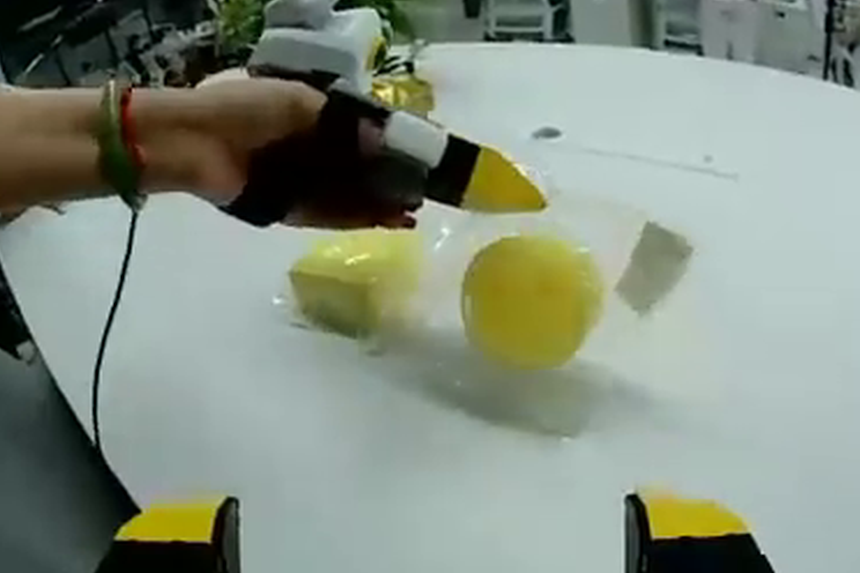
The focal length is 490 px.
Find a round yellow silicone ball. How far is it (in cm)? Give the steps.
Position in the image: (532, 289)
Opposite edges: (466, 279), (595, 322)
Size in pixels = √((595 − 466)² + (322 − 279)²) = 136 px
Real size ≈ 7.9 cm
Distance = focal length × real size ÷ size in pixels = 490 × 7.9 ÷ 136 = 28.5 cm
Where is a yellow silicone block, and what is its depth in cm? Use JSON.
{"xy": [352, 283], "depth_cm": 34.8}
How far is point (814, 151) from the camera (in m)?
0.479
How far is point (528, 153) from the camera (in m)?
0.566
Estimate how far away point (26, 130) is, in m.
0.176
